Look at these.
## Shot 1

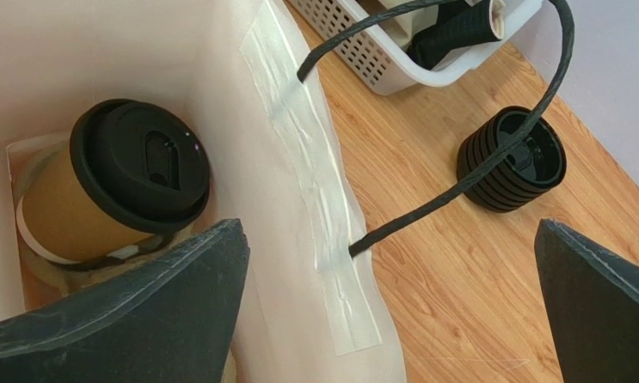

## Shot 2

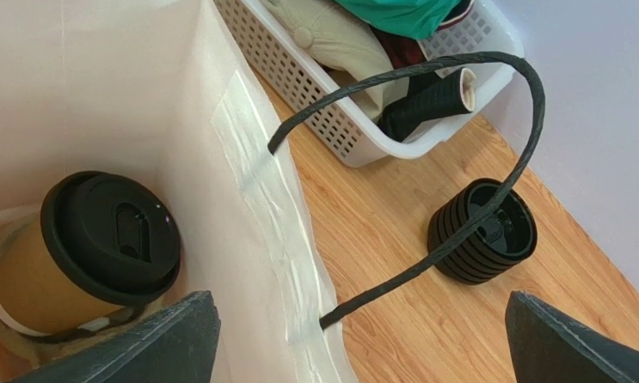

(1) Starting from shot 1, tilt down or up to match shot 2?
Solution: up
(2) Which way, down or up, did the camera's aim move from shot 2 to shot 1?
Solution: down
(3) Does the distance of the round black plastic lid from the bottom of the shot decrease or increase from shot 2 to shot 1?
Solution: increase
